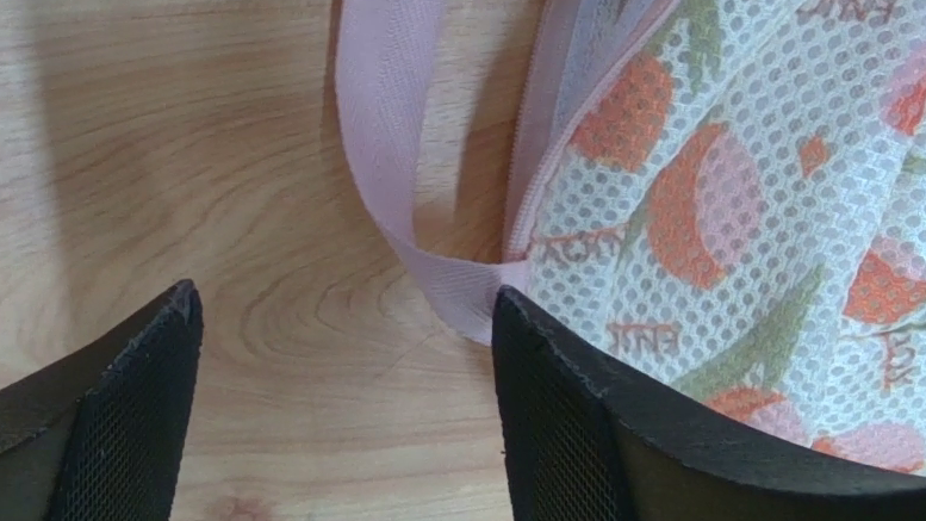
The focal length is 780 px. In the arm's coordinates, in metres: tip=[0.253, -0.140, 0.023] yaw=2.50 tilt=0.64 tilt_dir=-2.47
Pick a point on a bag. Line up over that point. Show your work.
Bag: pixel (806, 187)
Going straight down, the gripper lands at: (330, 277)
Offset right in the picture ≈ 0.081 m
Offset up in the picture ≈ 0.025 m
Picture right, in the arm's axes = (cos(yaw), sin(yaw)) = (cos(2.50), sin(2.50)) = (-0.801, 0.598)
Picture up, in the arm's axes = (-sin(yaw), cos(yaw)) = (-0.598, -0.801)
Move = offset right × picture right + offset up × picture up = 0.081 × (-0.801, 0.598) + 0.025 × (-0.598, -0.801) = (-0.080, 0.028) m
Target = tip + move = (0.253, -0.140) + (-0.080, 0.028) = (0.173, -0.112) m
Distance to move = √((-0.080)² + 0.028²) = 0.085 m
Lined up before moving (within 0.02 m)? 0.085 ≥ 0.02, so no
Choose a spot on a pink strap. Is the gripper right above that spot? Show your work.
Pink strap: pixel (381, 167)
Going straight down, the gripper lands at: (330, 277)
Offset right in the picture ≈ 0.010 m
Offset up in the picture ≈ 0.024 m
Picture right, in the arm's axes = (cos(yaw), sin(yaw)) = (cos(2.50), sin(2.50)) = (-0.801, 0.598)
Picture up, in the arm's axes = (-sin(yaw), cos(yaw)) = (-0.598, -0.801)
Move = offset right × picture right + offset up × picture up = 0.010 × (-0.801, 0.598) + 0.024 × (-0.598, -0.801) = (-0.022, -0.013) m
Target = tip + move = (0.253, -0.140) + (-0.022, -0.013) = (0.231, -0.153) m
Distance to move = √((-0.022)² + (-0.013)²) = 0.026 m
Lined up (within 0.02 m)? 0.026 ≥ 0.02, so no
